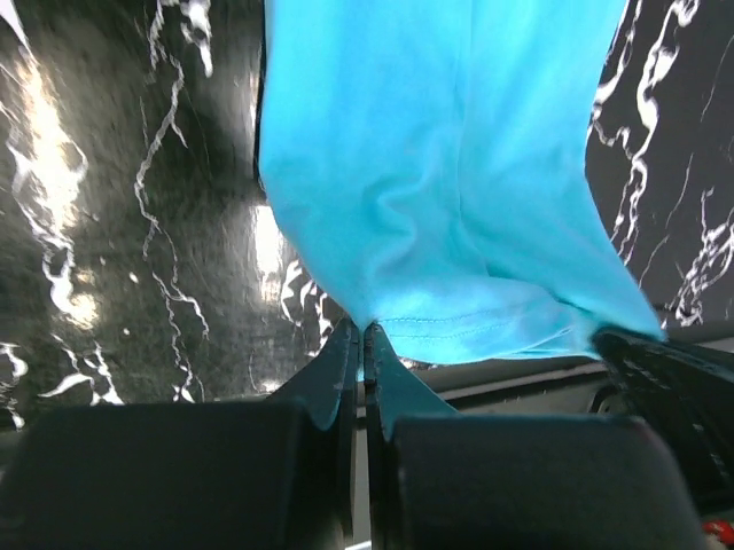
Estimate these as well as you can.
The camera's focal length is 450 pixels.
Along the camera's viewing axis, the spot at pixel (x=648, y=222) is 13 in out.
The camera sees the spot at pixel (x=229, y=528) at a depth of 1 in.
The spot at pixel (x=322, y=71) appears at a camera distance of 8 in.
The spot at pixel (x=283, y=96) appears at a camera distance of 8 in.
